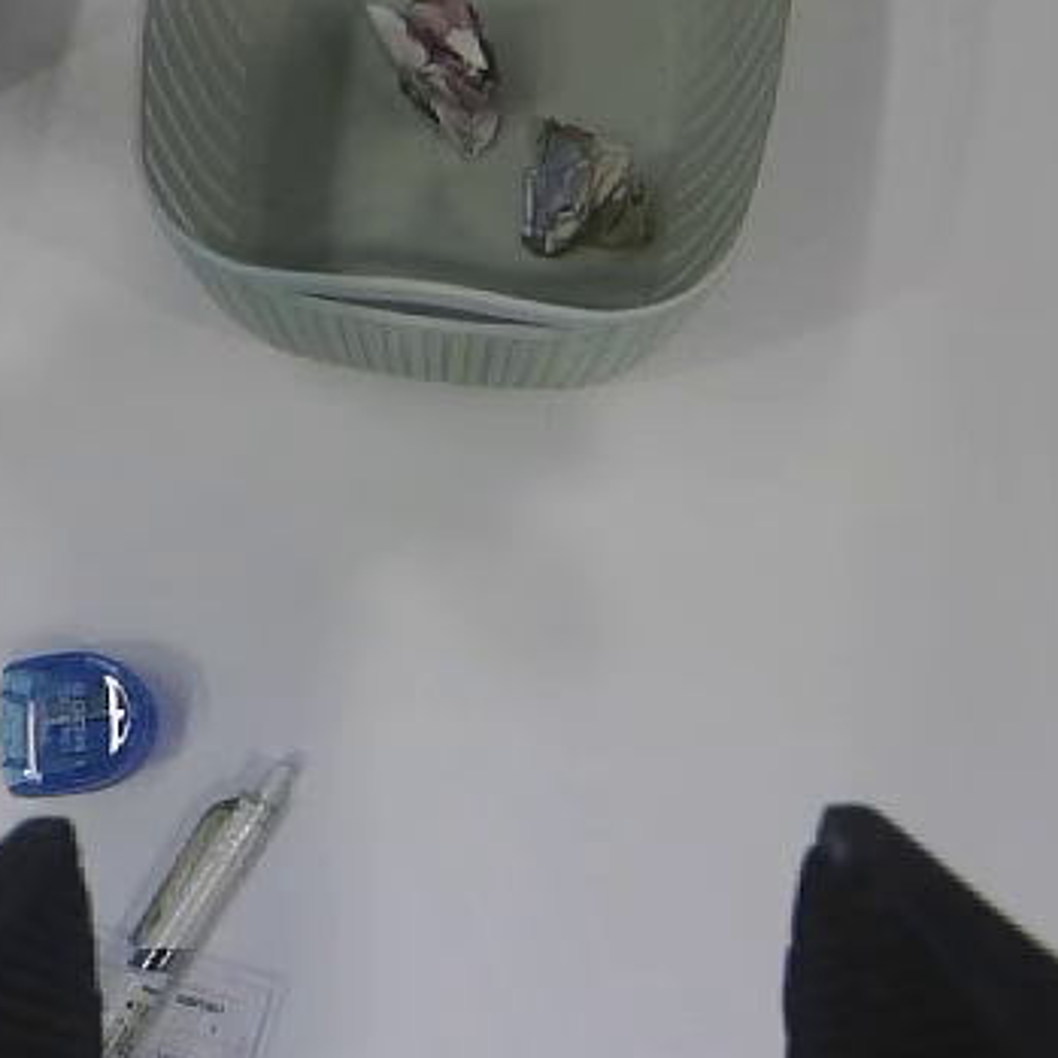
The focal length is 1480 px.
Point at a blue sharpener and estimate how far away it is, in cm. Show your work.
Pixel: (71, 713)
Edges: (77, 653), (77, 792)
Size in pixels = 792 - 653 = 139 px
Physical size: about 3.7 cm
Depth = focal length * physical size / size in pixels = 1480 * 3.7 / 139 = 39.4 cm
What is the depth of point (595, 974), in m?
0.394
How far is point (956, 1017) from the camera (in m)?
0.087
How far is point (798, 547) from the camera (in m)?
0.422
